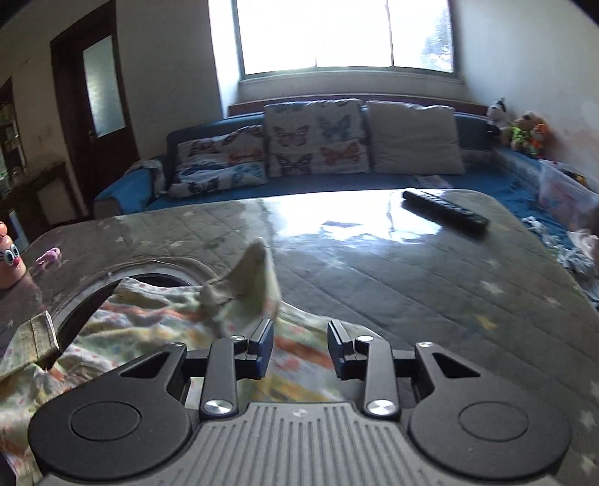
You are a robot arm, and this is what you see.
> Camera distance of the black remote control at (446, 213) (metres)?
0.398 meters
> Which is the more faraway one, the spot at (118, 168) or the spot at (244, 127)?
the spot at (118, 168)
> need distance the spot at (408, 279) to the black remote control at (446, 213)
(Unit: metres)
0.176 meters
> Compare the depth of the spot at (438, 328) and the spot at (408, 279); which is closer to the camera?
the spot at (438, 328)
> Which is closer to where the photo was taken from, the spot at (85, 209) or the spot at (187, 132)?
the spot at (187, 132)
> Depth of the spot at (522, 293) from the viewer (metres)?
0.251 meters
